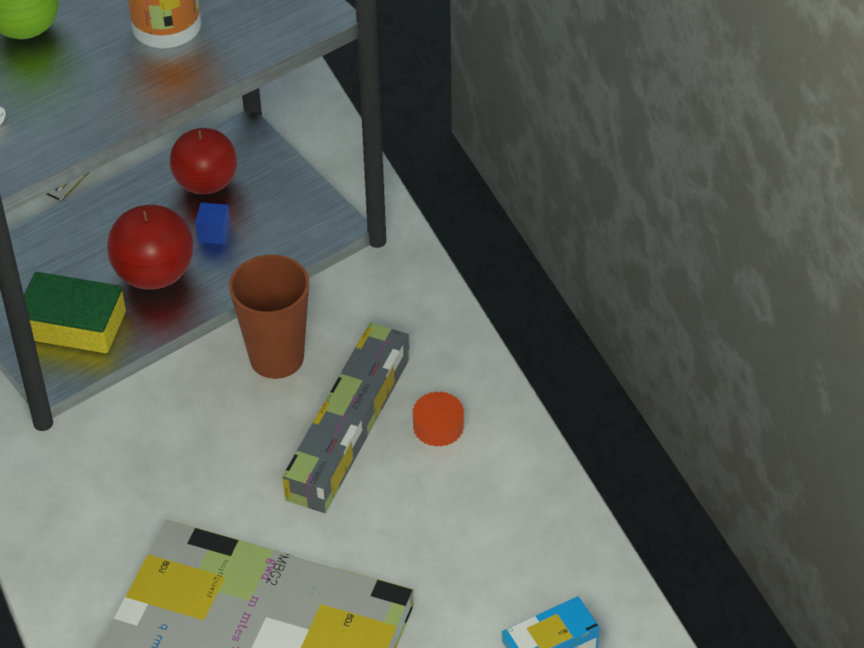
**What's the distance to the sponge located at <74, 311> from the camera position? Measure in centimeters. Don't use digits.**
two hundred six centimetres

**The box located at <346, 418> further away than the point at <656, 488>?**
nope

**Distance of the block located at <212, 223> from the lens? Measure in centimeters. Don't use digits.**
two hundred fifteen centimetres

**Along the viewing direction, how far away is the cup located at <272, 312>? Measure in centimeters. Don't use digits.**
one hundred ninety-nine centimetres

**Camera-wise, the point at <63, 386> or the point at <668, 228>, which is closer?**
the point at <63, 386>

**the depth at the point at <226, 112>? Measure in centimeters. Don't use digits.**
two hundred thirty-two centimetres

